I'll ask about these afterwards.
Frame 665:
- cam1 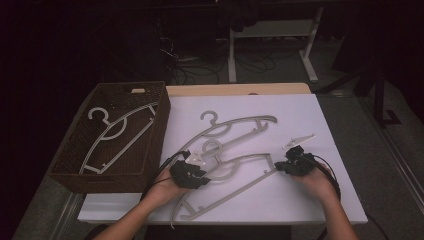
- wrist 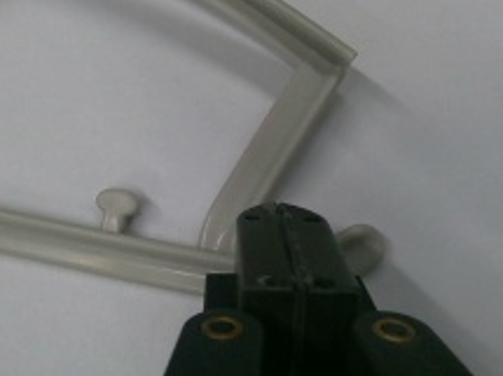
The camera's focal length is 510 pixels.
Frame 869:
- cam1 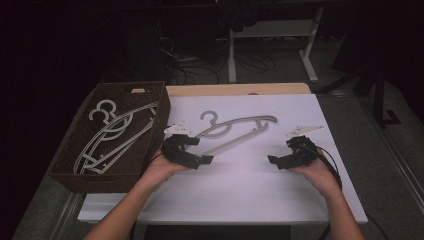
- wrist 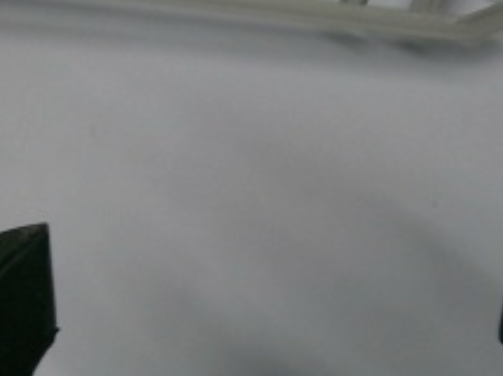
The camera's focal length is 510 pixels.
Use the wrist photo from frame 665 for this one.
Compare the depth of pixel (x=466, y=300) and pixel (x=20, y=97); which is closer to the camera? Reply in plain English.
Pixel (x=466, y=300) sits closer.
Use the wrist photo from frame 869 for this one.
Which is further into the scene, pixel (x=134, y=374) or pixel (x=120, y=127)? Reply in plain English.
It would be pixel (x=120, y=127).
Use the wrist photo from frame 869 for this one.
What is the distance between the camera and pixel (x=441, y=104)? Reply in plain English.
Looks like 7.4 inches.
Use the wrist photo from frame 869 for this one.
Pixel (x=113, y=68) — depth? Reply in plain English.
The camera is 8.0 inches from pixel (x=113, y=68).
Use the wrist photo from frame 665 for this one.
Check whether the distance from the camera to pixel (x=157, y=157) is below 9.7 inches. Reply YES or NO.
YES
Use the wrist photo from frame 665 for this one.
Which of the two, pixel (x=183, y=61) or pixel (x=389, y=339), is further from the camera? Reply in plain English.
Farther: pixel (x=183, y=61)
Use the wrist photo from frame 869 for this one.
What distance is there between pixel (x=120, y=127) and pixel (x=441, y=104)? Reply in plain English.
Estimated: 4.6 inches.
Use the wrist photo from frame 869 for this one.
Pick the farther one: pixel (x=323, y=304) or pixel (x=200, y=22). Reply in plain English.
The more distant is pixel (x=200, y=22).
